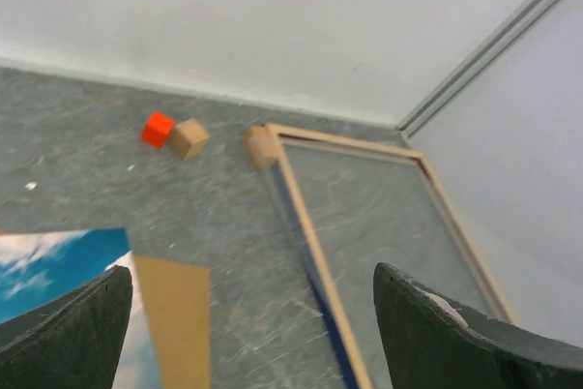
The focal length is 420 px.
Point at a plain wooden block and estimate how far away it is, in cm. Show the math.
Position in the image: (189, 135)
Edge pixels: (176, 151), (201, 125)
Span in the image = sqrt((201 - 176)^2 + (151 - 125)^2) = 36 px
Physical span: about 4.0 cm
Depth = focal length * physical span / span in the image = 420 * 4.0 / 36 = 46.7 cm
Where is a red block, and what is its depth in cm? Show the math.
Position in the image: (158, 130)
Edge pixels: (150, 143), (165, 115)
Span in the image = sqrt((165 - 150)^2 + (143 - 115)^2) = 32 px
Physical span: about 3.5 cm
Depth = focal length * physical span / span in the image = 420 * 3.5 / 32 = 45.9 cm
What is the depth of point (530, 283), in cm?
65.3
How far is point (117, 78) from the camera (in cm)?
51.4
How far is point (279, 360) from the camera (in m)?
0.40
